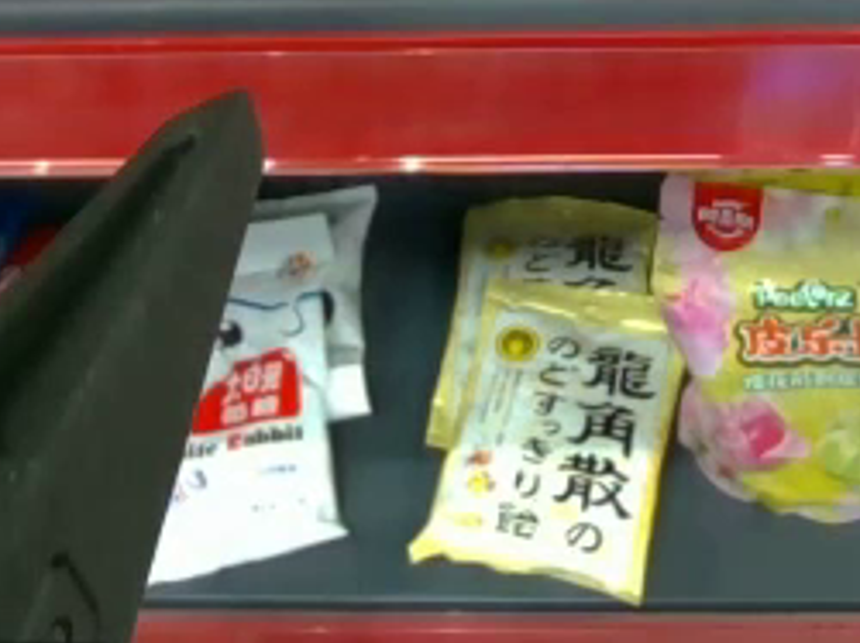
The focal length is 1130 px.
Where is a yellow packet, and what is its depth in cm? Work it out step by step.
Position in the image: (548, 489)
Endpoints: (525, 572), (580, 289)
Size in pixels = √((580 - 525)² + (572 - 289)²) = 288 px
Actual size ≈ 18.6 cm
Depth = focal length × actual size / size in pixels = 1130 × 18.6 / 288 = 73.0 cm
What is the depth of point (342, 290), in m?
0.747
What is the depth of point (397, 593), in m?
0.647
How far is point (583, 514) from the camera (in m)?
0.663
